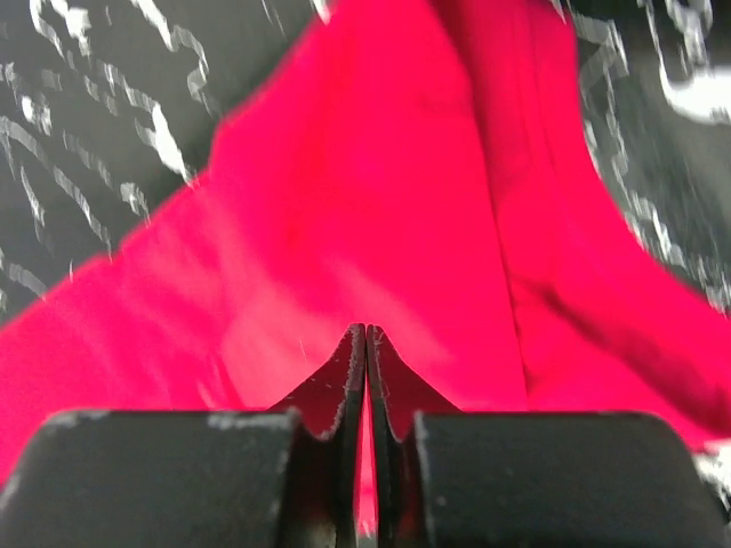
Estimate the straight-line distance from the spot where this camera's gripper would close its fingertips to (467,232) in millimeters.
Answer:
74

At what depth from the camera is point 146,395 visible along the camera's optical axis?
27.3 cm

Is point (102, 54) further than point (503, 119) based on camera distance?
Yes

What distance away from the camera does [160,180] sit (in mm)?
232

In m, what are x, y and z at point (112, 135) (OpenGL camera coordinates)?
(-0.134, 0.075, -0.231)

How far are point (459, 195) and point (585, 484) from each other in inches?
6.55

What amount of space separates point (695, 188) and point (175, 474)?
208mm

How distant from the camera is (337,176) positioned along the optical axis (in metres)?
0.192

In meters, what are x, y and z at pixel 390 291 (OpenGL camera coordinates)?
(0.009, -0.006, -0.200)

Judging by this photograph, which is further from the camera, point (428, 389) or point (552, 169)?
point (552, 169)

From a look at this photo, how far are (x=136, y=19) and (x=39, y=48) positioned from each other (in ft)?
0.199

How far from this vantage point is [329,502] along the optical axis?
0.188ft

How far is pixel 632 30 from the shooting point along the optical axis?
164 millimetres

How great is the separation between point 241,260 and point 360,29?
4.39 inches

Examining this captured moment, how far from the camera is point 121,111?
225mm

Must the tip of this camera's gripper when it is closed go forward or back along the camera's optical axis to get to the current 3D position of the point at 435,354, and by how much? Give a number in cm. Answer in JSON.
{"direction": "forward", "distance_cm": 5.8}

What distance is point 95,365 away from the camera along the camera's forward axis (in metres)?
0.277

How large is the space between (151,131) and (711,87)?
9.62 inches

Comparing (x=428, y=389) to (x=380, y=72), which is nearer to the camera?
(x=428, y=389)

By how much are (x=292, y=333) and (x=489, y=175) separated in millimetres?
118

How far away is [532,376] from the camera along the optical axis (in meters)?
0.201

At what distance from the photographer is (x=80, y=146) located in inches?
9.35

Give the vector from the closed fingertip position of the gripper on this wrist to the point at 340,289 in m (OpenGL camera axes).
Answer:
(-0.012, 0.015, -0.057)

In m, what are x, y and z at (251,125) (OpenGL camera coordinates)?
(-0.051, 0.066, -0.191)

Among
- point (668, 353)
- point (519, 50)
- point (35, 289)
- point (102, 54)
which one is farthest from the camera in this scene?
point (35, 289)

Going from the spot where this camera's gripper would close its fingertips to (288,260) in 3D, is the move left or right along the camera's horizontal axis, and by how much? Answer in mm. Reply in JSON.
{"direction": "left", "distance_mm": 36}

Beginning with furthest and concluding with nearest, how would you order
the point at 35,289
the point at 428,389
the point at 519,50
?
1. the point at 35,289
2. the point at 519,50
3. the point at 428,389
